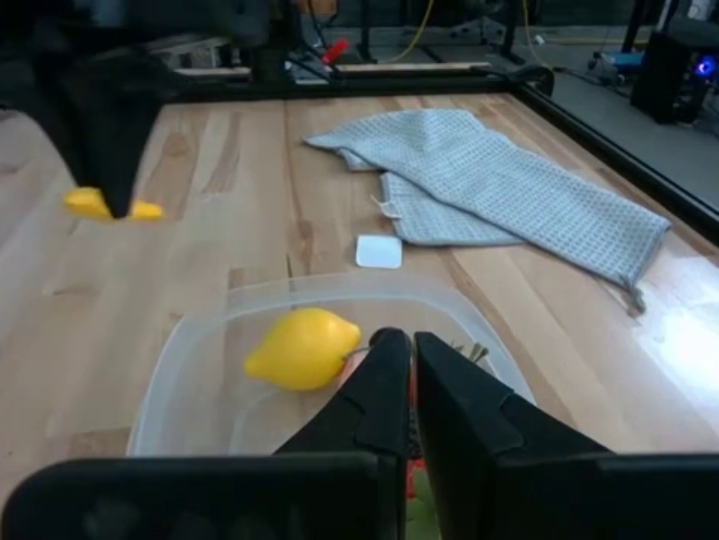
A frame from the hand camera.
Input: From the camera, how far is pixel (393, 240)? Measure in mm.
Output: 405 millimeters
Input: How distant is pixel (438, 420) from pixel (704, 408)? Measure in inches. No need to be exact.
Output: 11 inches
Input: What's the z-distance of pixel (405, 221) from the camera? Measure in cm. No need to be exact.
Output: 42 centimeters
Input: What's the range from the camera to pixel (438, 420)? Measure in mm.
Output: 79 millimeters
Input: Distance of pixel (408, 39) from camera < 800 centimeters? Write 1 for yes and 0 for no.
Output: 1
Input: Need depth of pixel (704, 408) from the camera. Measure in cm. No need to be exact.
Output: 27 centimeters
